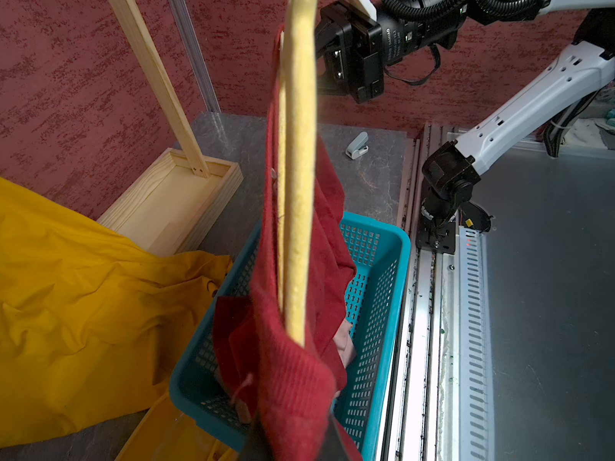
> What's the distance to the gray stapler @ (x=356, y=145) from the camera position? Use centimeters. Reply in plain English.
About 70.4cm from the camera.
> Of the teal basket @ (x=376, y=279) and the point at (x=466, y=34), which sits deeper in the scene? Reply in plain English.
The farther one is the point at (x=466, y=34).
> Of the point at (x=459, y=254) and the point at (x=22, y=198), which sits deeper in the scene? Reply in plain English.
The point at (x=459, y=254) is more distant.
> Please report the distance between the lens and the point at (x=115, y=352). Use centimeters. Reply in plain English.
It's 41.6cm away.
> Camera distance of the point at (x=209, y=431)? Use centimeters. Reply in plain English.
30.2cm, roughly.
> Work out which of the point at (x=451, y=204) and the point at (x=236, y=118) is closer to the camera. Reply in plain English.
The closer one is the point at (x=451, y=204).
